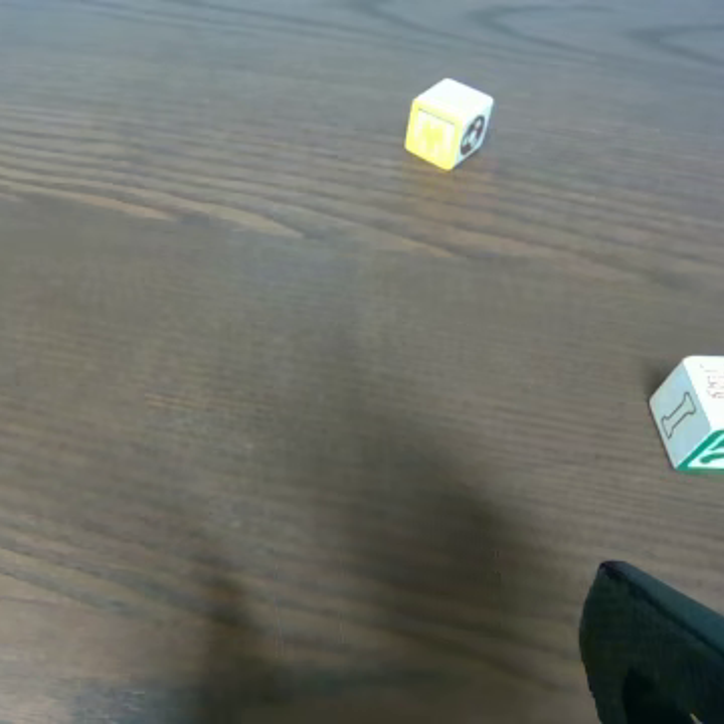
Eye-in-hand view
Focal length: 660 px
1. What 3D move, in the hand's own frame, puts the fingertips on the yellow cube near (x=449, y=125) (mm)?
The hand-frame displacement from the fingertips to the yellow cube near (x=449, y=125) is 85 mm right, 36 mm up and 274 mm forward.
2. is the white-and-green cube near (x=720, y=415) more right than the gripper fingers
yes
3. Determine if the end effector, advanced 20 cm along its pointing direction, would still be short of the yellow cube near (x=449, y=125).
yes
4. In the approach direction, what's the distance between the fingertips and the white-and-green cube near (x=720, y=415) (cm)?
The white-and-green cube near (x=720, y=415) is 11.6 cm ahead.
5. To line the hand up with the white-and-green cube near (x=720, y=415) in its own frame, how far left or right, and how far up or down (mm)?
Move the gripper 148 mm right and 39 mm down.
